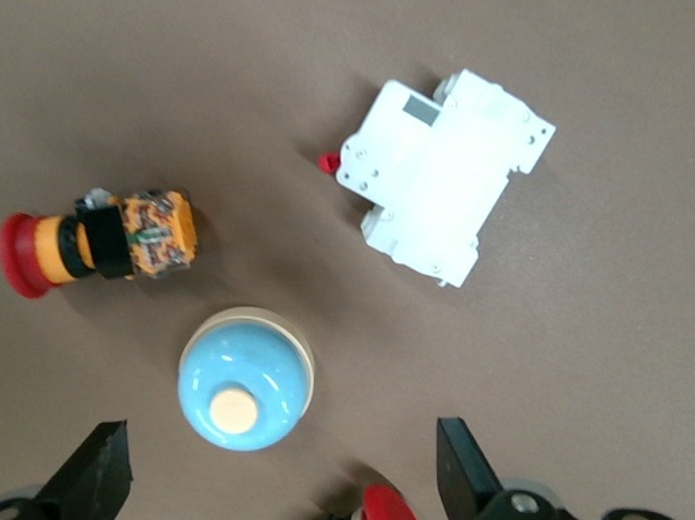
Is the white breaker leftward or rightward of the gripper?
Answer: right
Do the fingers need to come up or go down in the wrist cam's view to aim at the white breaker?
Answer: up
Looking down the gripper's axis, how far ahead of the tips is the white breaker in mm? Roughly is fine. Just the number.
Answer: 48
